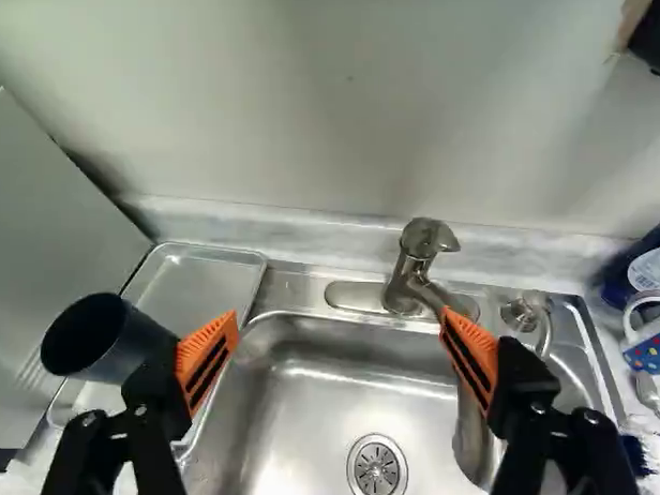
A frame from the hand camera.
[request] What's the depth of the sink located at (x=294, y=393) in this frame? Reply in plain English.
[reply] The depth of the sink located at (x=294, y=393) is 541 mm.
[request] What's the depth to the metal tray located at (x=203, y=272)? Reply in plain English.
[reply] The distance between the lens and the metal tray located at (x=203, y=272) is 503 mm.
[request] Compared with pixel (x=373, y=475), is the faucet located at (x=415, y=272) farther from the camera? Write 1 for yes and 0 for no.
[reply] 0
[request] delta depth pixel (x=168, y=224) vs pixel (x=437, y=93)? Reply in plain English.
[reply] Pixel (x=168, y=224) sits deeper in the scene than pixel (x=437, y=93), by 232 mm.
